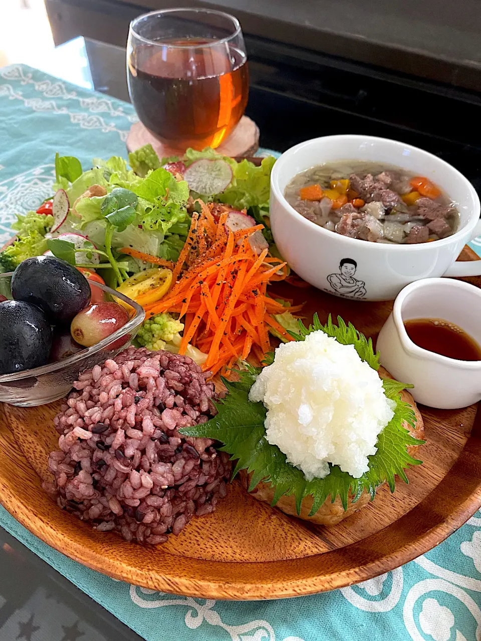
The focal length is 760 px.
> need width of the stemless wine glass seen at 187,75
I'd put it at 92 mm.
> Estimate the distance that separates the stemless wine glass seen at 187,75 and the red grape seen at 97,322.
I'd say 193 mm.
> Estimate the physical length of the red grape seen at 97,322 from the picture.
28 mm, roughly.
